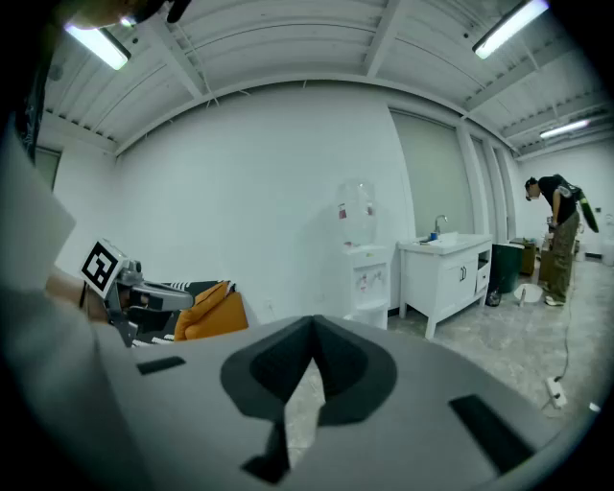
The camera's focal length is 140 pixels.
Of pixel (332, 115) and pixel (200, 329), nearest the camera position is pixel (200, 329).
In this image, the depth of pixel (375, 168) is roughly 1.26 m.
The estimated distance from pixel (433, 159) to pixel (200, 329) is 2.97 m.
The camera sees pixel (184, 170) at a depth of 1.15 m.
A straight line from pixel (375, 168) to pixel (365, 177) would be 0.17 m long.
The distance between the lens and pixel (433, 159) is 1.44 m.
